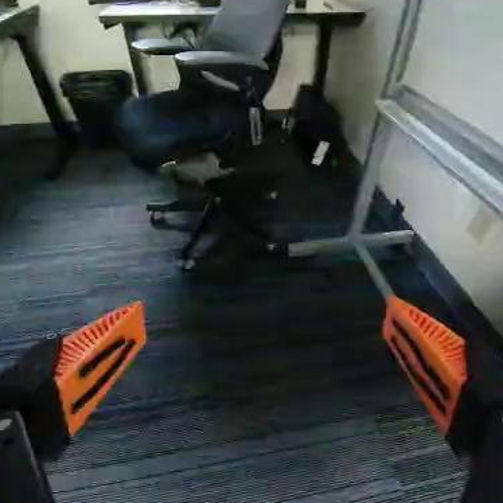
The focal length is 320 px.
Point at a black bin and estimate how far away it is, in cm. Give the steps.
Location: (96, 100)
Opposite edges: (96, 70), (96, 147)
Span in the image = 147 − 70 = 77 px
Physical span ≈ 44.4 cm
Depth = focal length × physical span ÷ span in the image = 320 × 44.4 ÷ 77 = 184.5 cm
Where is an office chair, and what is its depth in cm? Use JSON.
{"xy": [199, 100], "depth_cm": 118.8}
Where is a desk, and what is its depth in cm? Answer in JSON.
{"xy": [320, 15], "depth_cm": 151.2}
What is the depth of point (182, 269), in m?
1.277
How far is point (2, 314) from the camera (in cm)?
112.2
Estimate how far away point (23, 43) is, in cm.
159.7
